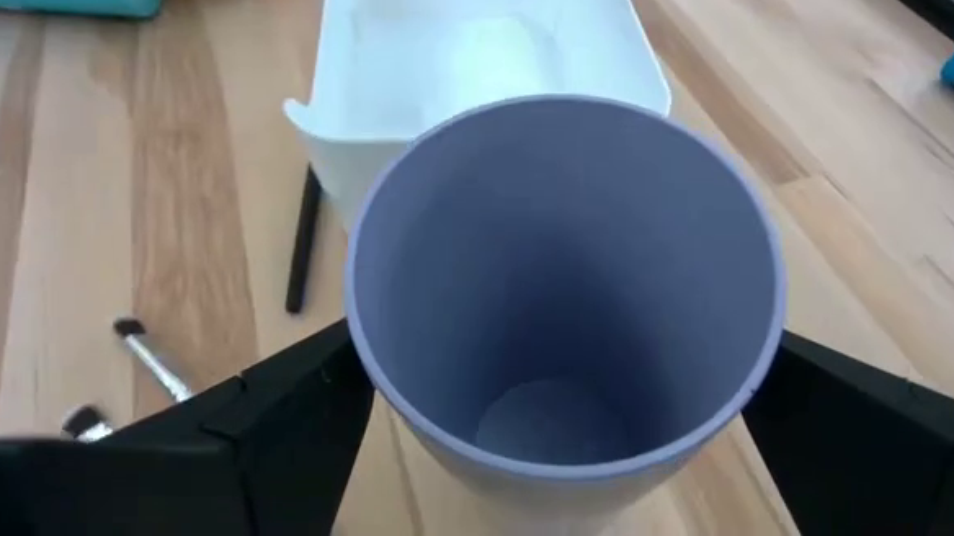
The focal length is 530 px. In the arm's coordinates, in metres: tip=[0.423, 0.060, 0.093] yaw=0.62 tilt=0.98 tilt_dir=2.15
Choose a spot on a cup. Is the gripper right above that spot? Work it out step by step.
Cup: at (562, 290)
Spot straight below the gripper: (523, 437)
Error right in the picture ≈ 0.007 m
Error up in the picture ≈ 0.027 m
Picture right, in the arm's axes = (cos(yaw), sin(yaw)) = (cos(0.62), sin(0.62)) = (0.814, 0.581)
Picture up, in the arm's axes = (-sin(yaw), cos(yaw)) = (-0.581, 0.814)
Move = error right × picture right + error up × picture up = 0.007 × (0.814, 0.581) + 0.027 × (-0.581, 0.814) = (-0.010, 0.026) m
New position = tip + move = (0.423, 0.060) + (-0.010, 0.026) = (0.413, 0.086) m
Length of the move = √((-0.010)² + 0.026²) = 0.028 m
Lined up (within 0.02 m)? 0.028 ≥ 0.02, so no
